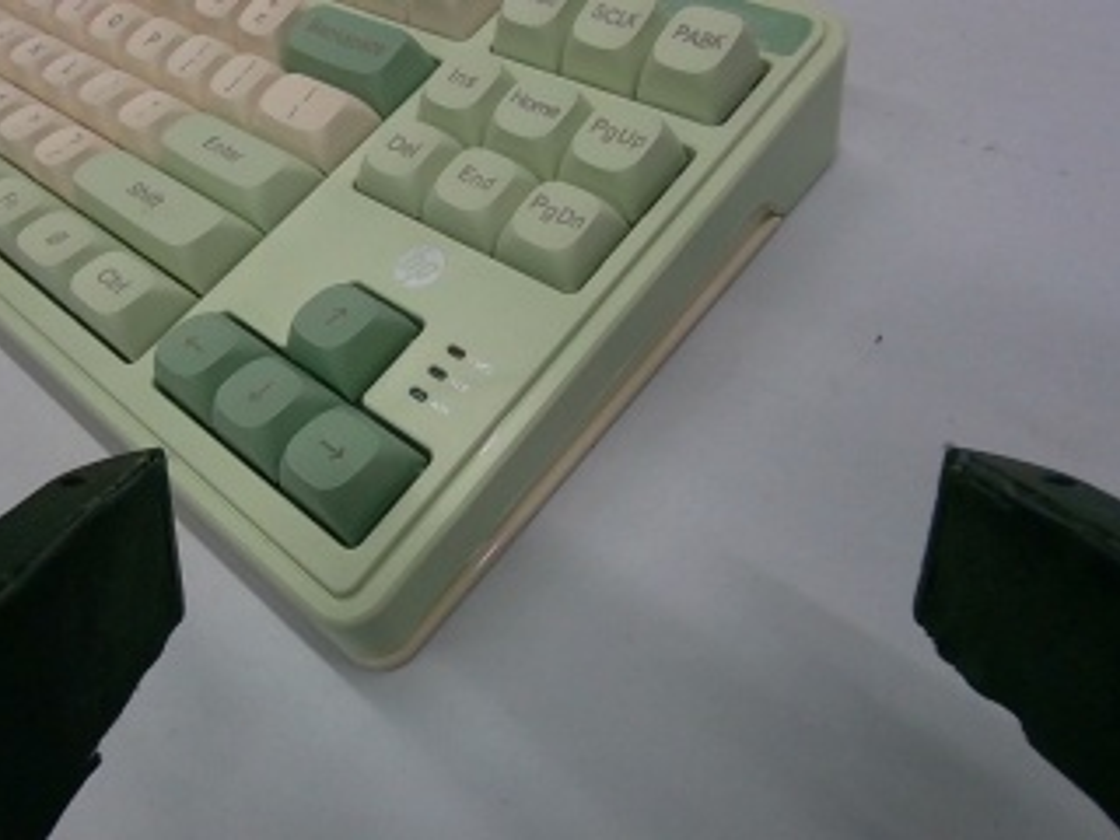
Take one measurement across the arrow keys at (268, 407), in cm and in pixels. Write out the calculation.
Physical span ~ 1.7 cm
Edge pixels: (235, 451), (297, 370)
Span in the image = sqrt((297 - 235)**2 + (451 - 370)**2) = 102 px
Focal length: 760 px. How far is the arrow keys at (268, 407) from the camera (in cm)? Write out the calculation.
Depth = focal length * physical span / span in the image = 760 * 1.7 / 102 = 12.7 cm
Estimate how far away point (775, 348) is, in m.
0.148
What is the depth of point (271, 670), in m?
0.132
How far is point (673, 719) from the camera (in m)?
0.116
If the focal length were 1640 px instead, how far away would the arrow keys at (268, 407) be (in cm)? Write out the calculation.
Depth = focal length * physical span / span in the image = 1640 * 1.7 / 102 = 27.3 cm
